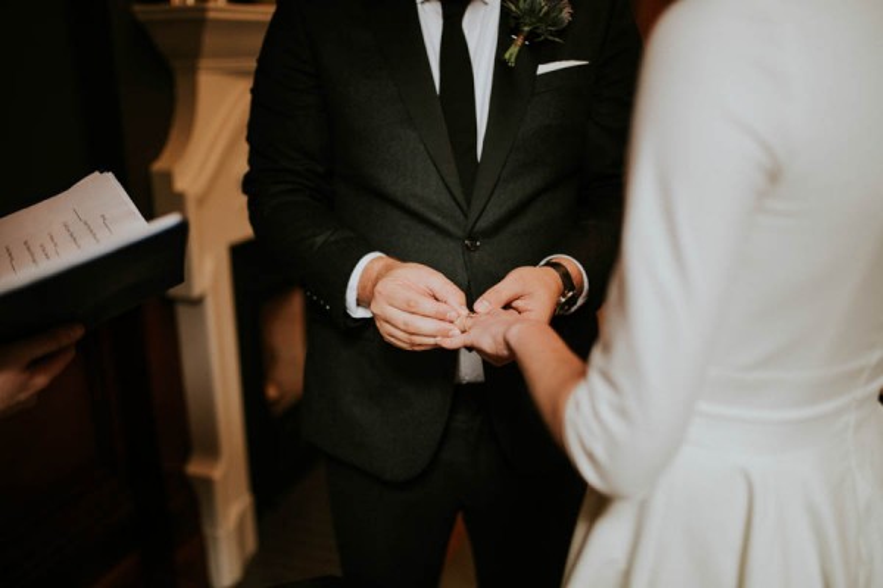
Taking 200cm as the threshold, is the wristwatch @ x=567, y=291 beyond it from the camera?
nope

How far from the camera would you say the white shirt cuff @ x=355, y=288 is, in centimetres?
139.0cm from the camera.

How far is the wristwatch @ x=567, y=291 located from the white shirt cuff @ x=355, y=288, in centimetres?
The distance is about 28.7cm.

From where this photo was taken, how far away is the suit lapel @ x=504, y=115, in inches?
The camera is 54.4in from the suit lapel @ x=504, y=115.

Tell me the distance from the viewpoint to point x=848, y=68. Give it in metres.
0.910m, roughly.

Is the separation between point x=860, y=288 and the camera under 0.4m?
nope

